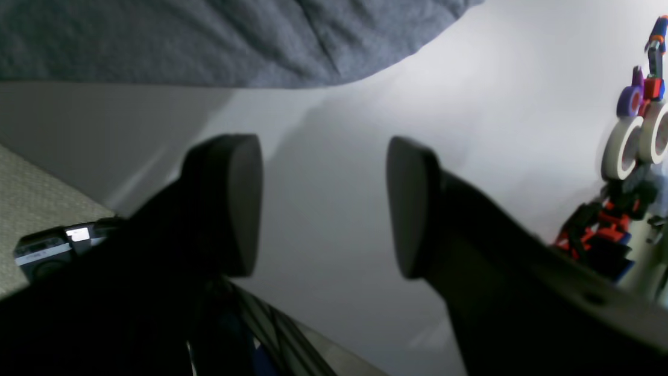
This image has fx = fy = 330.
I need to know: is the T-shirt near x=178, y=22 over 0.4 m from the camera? nope
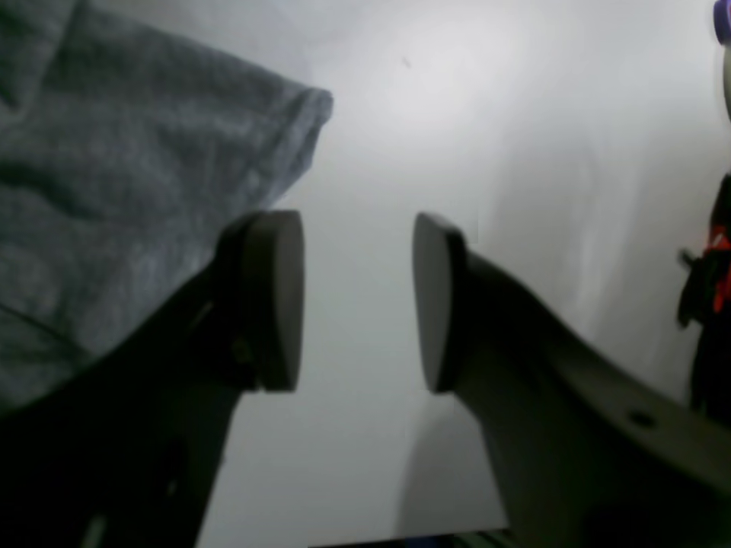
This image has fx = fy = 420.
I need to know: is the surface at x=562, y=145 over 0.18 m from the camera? yep
